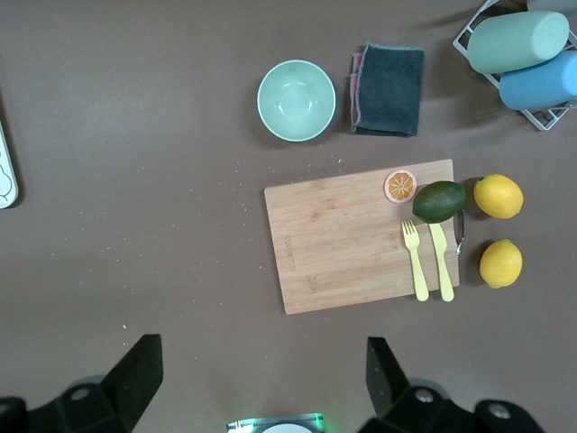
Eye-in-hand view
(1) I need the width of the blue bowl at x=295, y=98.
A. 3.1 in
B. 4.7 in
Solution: B
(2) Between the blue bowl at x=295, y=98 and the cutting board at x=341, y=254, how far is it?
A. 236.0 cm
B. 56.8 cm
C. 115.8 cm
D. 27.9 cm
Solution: D
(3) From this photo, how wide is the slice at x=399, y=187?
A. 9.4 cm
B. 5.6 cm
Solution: B
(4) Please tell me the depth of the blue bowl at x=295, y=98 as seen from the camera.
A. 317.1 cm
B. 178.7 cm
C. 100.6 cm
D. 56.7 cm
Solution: D
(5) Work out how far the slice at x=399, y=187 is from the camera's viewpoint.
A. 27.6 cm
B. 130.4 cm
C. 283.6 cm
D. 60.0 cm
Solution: D
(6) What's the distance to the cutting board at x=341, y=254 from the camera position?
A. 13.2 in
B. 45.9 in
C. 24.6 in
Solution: C
